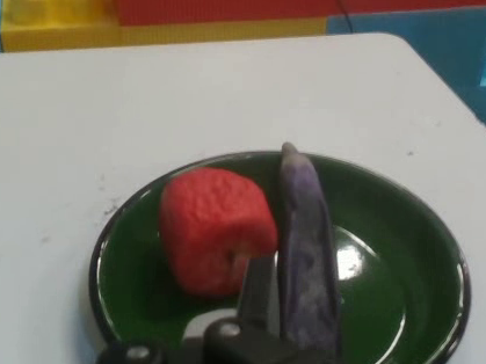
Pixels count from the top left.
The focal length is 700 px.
If the purple eggplant were pushed sideways until it fit snugly against the red fruit at pixel [217, 224], which way would it travel in the photo, left or right?
left
To avoid crossing, the arm entering from the image's left edge should take which object, the red fruit at pixel [217, 224] or the purple eggplant?
the red fruit
